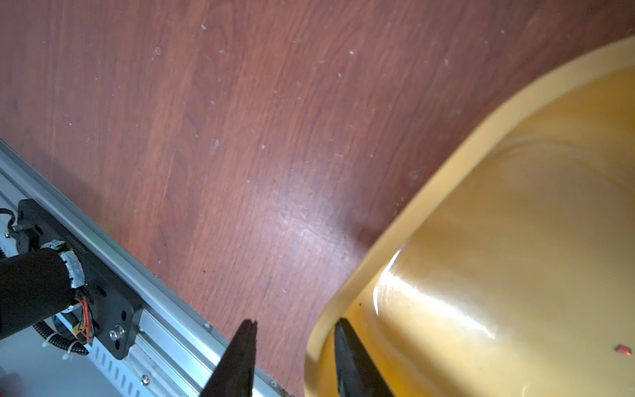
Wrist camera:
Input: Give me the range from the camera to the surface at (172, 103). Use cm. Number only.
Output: 17.3
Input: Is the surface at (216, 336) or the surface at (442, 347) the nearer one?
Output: surface at (442, 347)
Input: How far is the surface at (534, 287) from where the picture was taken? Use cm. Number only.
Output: 12.3
